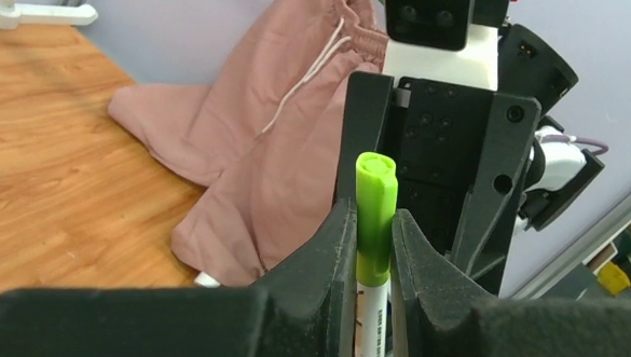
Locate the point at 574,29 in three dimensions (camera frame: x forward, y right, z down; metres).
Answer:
(0.681, 0.410, -0.236)

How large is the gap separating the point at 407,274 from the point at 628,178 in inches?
31.96

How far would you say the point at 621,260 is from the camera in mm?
5110

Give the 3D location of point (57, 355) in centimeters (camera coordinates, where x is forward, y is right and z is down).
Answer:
(3.4, -1.7, 1.2)

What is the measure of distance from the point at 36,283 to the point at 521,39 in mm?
501

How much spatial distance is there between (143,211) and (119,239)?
6.6 cm

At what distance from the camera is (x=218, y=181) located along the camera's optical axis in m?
0.731

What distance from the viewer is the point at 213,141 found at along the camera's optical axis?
772 millimetres

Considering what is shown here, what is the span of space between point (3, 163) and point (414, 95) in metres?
0.546

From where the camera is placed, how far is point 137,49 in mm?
942

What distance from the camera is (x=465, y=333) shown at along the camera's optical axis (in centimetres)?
3.8

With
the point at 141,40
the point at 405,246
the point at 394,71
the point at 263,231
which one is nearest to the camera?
the point at 405,246

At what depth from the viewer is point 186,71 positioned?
0.925 metres

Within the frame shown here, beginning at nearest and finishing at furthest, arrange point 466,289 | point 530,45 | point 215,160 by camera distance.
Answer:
point 466,289 → point 530,45 → point 215,160

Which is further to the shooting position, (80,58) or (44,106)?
(80,58)

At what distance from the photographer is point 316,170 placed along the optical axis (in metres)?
0.584

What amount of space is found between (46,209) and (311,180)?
0.987 feet

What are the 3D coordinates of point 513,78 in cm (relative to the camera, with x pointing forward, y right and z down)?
(26.7, 12.0, -6.1)

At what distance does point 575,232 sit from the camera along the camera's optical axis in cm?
77.3

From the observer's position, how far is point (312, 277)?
86 millimetres

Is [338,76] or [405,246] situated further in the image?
[338,76]

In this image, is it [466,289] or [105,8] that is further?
[105,8]

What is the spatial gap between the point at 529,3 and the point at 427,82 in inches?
23.66
